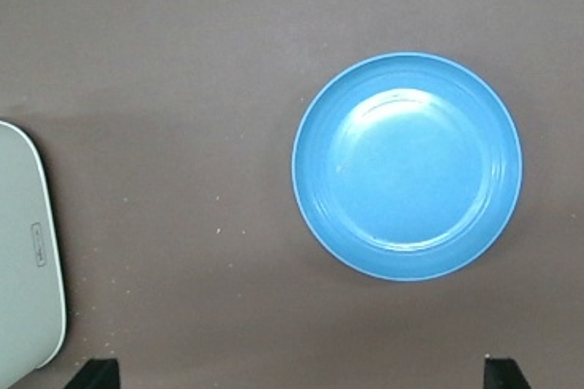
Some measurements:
width of the blue plate (cm): 19.9
estimated depth of the blue plate (cm): 54.9
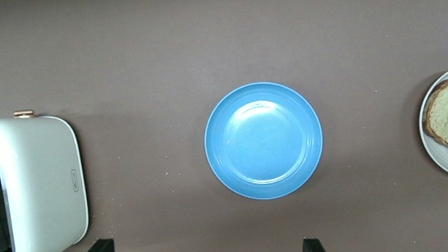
estimated depth of the blue plate (cm): 55.3
